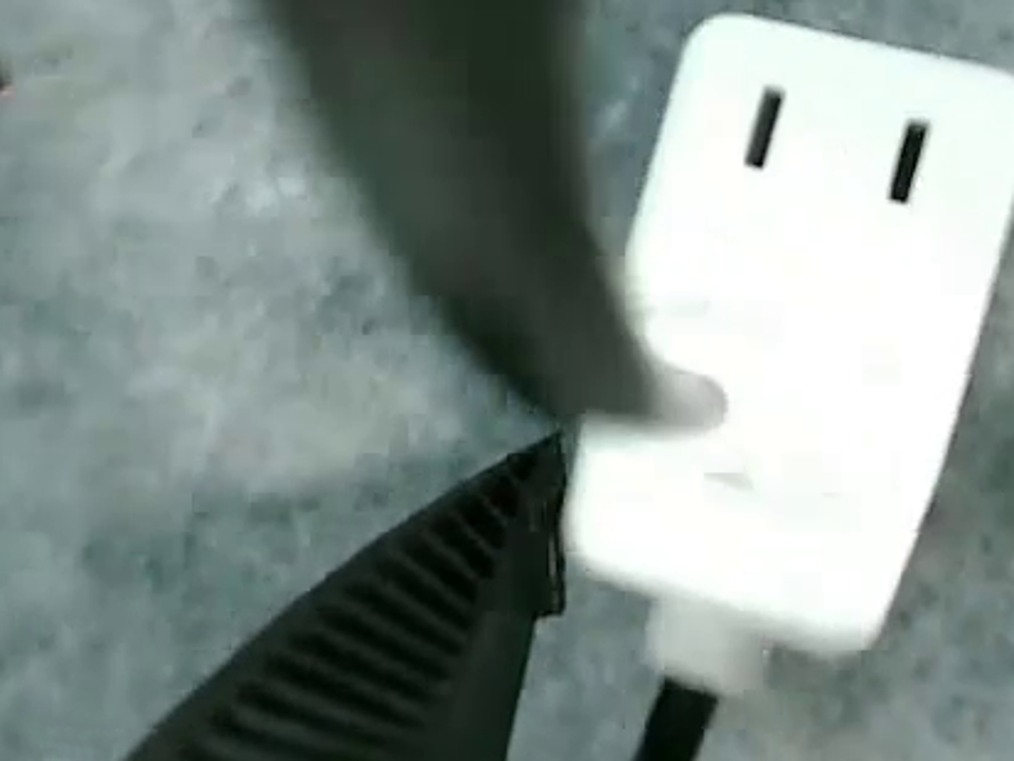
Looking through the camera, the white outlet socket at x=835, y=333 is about 3.8 inches away.
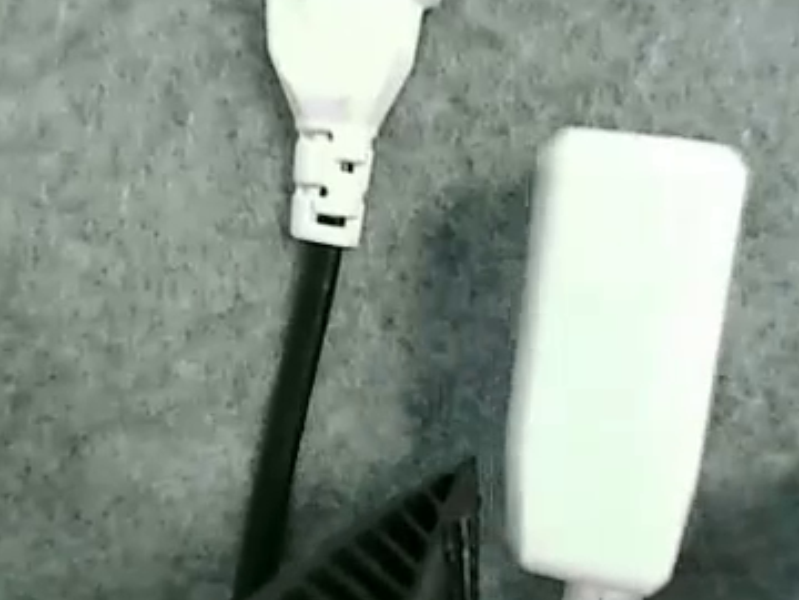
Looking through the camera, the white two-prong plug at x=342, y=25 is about 5.3 inches away.
